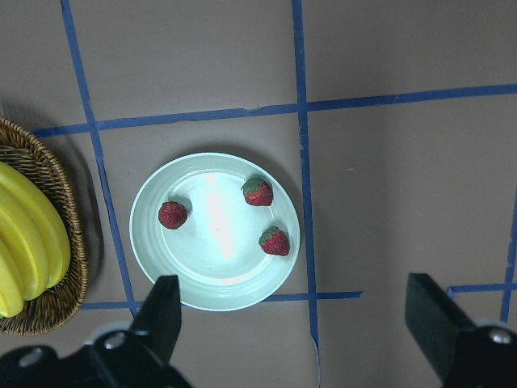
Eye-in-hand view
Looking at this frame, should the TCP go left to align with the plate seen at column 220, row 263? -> Yep.
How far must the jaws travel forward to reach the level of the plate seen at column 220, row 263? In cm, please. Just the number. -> 29
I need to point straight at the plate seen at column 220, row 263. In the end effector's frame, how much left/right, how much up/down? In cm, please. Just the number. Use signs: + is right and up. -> [-7, -11]
